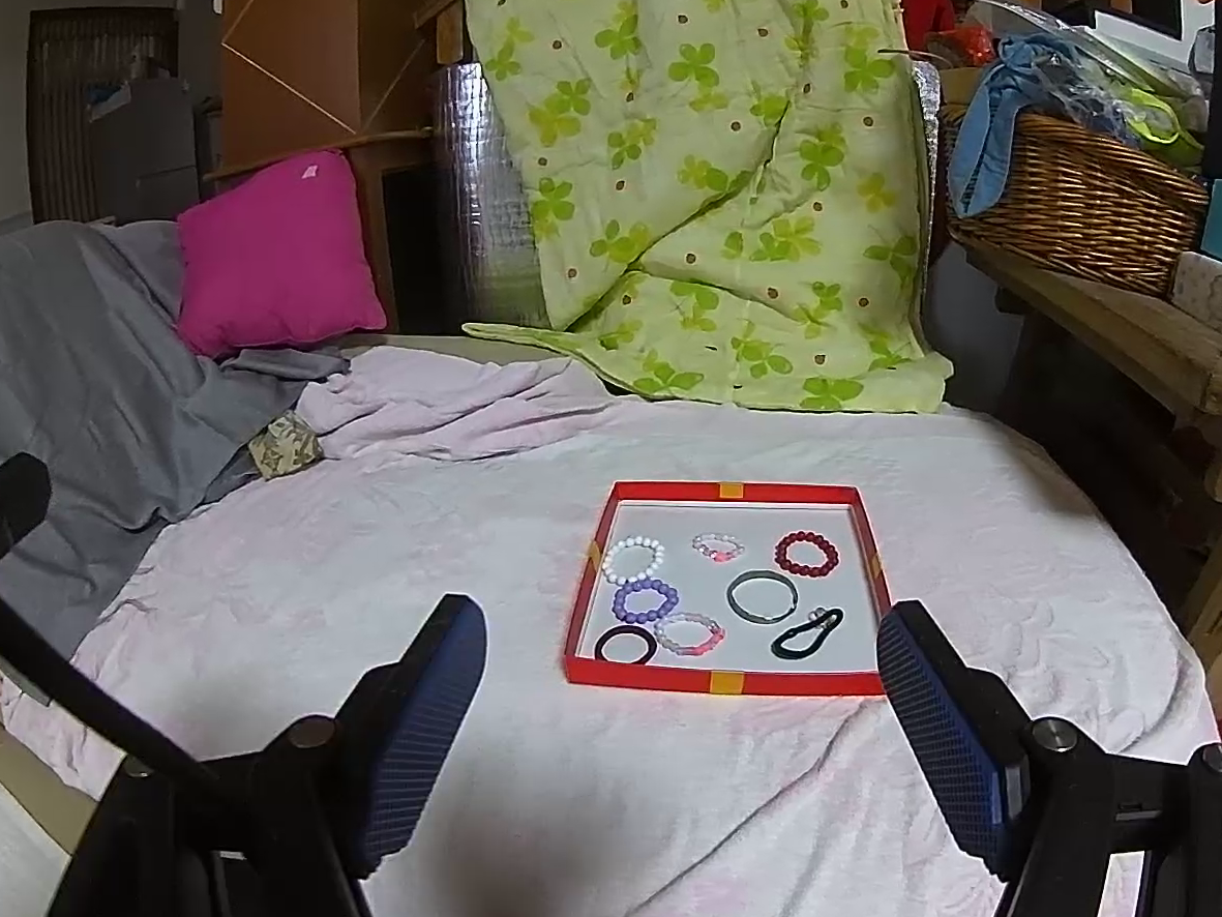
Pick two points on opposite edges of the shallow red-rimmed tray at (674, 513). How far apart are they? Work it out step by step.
Actual span ≈ 28.0 cm
Edges: (579, 585), (887, 591)
Apparent span = √((887 - 579)² + (591 - 585)²) = 308 px
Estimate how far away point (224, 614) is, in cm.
51.8
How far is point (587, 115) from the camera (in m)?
1.081
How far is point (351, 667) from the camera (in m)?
0.475
